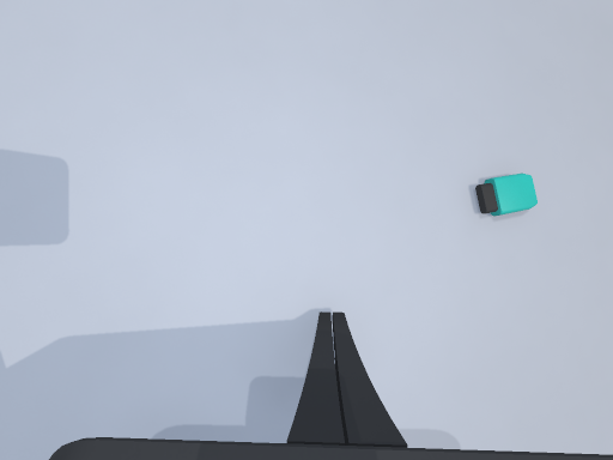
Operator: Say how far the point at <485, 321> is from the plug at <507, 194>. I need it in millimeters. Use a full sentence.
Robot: The actual distance between the point at <485, 321> and the plug at <507, 194> is close to 77 millimeters.
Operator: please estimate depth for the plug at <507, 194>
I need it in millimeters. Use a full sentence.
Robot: The plug at <507, 194> has a depth from the camera of 166 millimeters.
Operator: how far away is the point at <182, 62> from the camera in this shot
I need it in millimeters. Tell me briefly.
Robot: The point at <182, 62> is at a depth of 136 millimeters.
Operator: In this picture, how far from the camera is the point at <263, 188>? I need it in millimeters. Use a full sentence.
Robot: Judging by eye, the point at <263, 188> is 140 millimeters from the camera.
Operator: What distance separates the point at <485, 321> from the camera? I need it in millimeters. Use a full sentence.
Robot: From the lens, the point at <485, 321> is about 165 millimeters away.
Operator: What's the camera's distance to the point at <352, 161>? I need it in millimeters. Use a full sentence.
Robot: From the viewpoint of this photo, the point at <352, 161> is 153 millimeters away.
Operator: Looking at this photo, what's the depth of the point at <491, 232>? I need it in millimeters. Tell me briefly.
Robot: The point at <491, 232> sits 171 millimeters from the camera.
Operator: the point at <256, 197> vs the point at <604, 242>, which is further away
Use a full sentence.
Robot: Of the point at <256, 197> and the point at <604, 242>, the one sitting further away is the point at <604, 242>.
